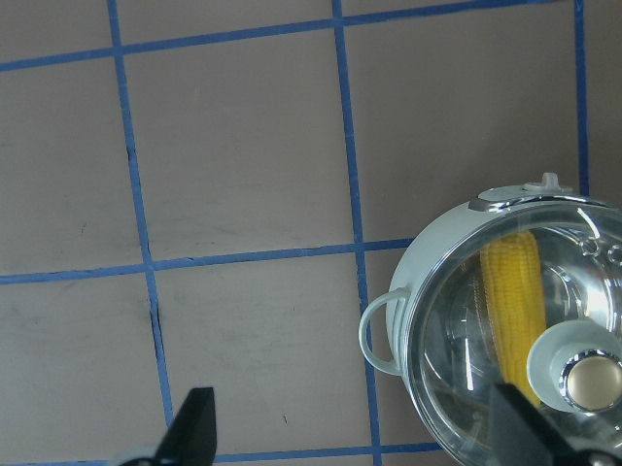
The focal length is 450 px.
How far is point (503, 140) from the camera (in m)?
0.471
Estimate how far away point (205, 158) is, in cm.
49.2
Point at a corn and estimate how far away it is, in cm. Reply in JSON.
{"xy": [514, 285], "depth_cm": 39.2}
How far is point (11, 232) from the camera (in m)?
0.516
